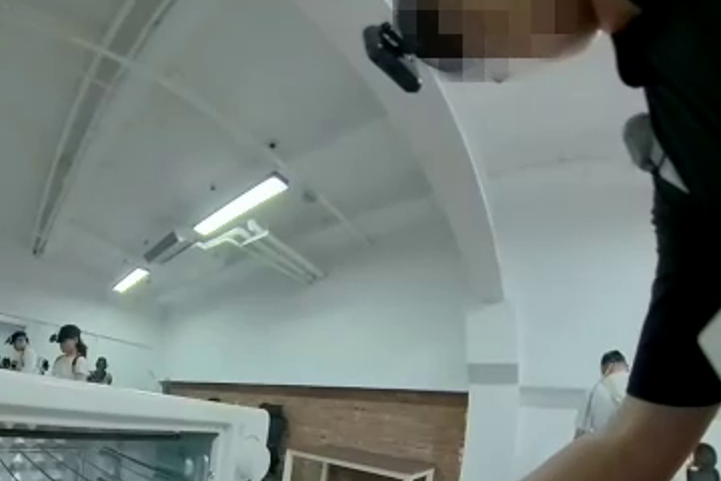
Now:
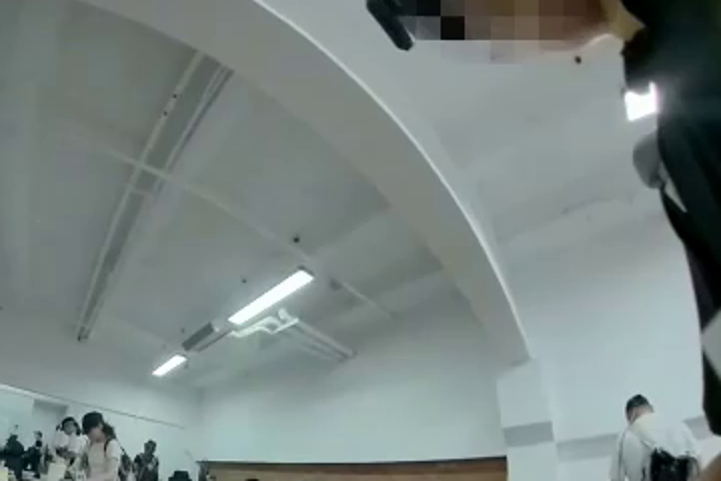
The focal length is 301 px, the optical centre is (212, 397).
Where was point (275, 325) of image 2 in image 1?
[243, 237]
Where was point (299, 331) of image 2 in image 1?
[268, 246]
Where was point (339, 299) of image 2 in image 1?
[313, 214]
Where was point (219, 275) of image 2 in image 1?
[186, 180]
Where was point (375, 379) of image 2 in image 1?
[344, 303]
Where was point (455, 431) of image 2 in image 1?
[419, 362]
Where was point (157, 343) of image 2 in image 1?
[117, 256]
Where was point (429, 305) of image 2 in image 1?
[407, 232]
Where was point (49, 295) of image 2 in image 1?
[0, 204]
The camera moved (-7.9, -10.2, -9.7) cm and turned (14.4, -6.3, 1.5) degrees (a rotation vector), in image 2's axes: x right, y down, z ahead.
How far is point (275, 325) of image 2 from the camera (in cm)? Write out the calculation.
In image 1: (243, 237)
Lens distortion: too large to triangulate
Depth by eye ≈ 326.4 cm
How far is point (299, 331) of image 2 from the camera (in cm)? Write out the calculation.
In image 1: (268, 246)
Lens distortion: too large to triangulate
Depth by eye ≈ 338.7 cm
